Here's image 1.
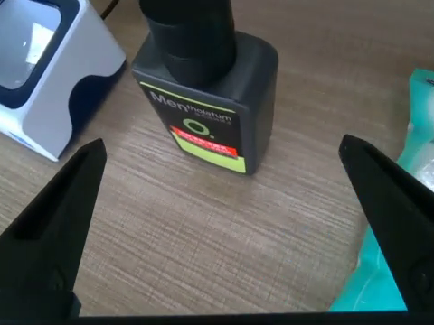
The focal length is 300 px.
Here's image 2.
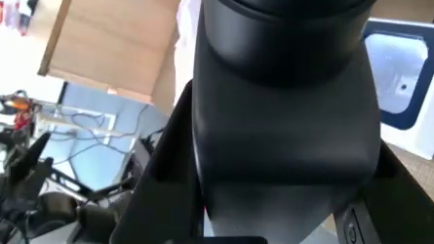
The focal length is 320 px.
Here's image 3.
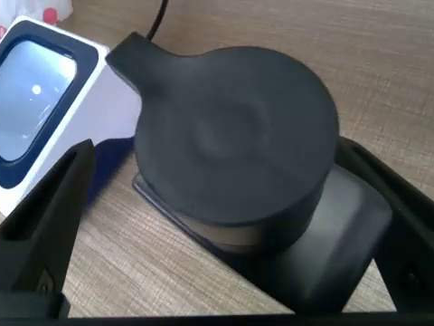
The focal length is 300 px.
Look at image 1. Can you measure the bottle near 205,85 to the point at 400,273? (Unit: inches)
3.7 inches

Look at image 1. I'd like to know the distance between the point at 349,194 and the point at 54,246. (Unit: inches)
7.1 inches

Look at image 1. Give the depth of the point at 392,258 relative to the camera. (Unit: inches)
3.6 inches

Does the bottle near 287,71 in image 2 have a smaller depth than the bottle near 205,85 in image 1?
yes

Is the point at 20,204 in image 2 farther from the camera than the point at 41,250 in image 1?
yes

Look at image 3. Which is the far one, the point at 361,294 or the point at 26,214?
the point at 361,294

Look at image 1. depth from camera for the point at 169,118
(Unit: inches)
6.5 inches

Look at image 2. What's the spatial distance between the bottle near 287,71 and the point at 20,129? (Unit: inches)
74.5 inches

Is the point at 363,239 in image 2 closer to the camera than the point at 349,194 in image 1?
yes

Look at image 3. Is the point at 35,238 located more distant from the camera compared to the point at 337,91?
no

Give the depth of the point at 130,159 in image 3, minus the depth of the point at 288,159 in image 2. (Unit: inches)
5.2 inches

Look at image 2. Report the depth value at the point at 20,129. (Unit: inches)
65.4 inches

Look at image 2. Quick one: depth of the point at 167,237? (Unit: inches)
2.9 inches

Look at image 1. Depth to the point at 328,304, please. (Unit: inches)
7.1 inches

